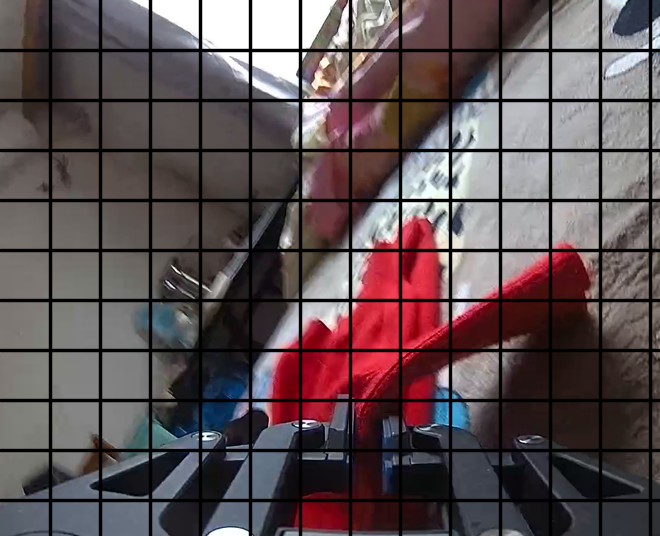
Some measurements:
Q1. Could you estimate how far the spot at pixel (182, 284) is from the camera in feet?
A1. About 6 ft.

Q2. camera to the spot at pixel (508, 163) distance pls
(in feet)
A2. 1 ft from the camera.

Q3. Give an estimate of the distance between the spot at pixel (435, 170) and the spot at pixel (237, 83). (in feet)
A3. Estimated: 5 ft.

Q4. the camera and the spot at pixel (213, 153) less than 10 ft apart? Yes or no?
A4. Yes.

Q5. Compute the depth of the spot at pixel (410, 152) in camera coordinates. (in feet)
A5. I'd estimate 2 ft.

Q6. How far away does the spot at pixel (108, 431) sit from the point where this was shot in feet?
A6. It's 6 ft away.

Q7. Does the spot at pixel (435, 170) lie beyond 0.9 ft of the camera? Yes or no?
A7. Yes.

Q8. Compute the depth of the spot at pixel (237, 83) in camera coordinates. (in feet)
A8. 6 ft.

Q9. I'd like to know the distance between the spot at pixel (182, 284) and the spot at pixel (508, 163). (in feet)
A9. About 6 ft apart.

